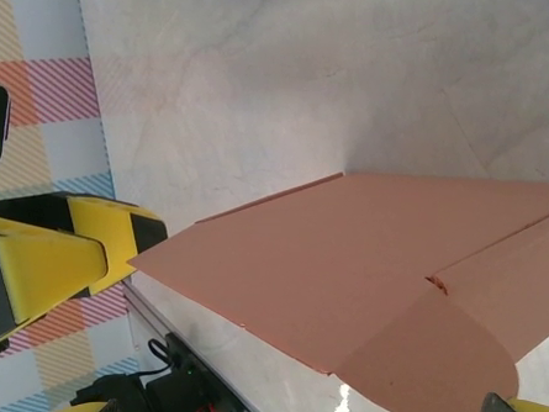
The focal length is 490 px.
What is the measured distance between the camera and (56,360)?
0.809 meters

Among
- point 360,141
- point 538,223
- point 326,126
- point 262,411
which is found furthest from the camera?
point 262,411

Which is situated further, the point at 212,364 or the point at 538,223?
the point at 212,364

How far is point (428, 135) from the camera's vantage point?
9.49 inches

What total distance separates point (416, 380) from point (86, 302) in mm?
810

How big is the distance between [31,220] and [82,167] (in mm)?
528

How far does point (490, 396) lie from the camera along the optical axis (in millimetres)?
84

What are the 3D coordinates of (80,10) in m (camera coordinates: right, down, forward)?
(-0.273, -0.275, 0.715)

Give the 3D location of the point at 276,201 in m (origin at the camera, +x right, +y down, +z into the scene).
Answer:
(0.002, -0.002, 0.258)

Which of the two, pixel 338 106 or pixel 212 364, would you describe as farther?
pixel 212 364

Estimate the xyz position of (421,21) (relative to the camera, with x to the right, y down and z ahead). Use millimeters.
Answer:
(69, -87, 232)

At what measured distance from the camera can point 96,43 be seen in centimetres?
65.3

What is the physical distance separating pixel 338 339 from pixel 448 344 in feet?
0.087

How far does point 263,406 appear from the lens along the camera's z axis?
1.565ft

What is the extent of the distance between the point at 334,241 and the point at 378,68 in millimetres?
123

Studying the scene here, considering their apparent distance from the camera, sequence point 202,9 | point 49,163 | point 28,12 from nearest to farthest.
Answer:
point 202,9, point 28,12, point 49,163

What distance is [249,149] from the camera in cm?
38.9

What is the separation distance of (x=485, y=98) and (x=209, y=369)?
476 millimetres

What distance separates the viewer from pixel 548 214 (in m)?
0.160

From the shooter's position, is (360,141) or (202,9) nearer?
(360,141)

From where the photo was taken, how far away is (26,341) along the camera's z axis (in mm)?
777

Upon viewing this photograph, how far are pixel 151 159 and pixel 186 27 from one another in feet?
0.637

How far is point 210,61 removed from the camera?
412mm
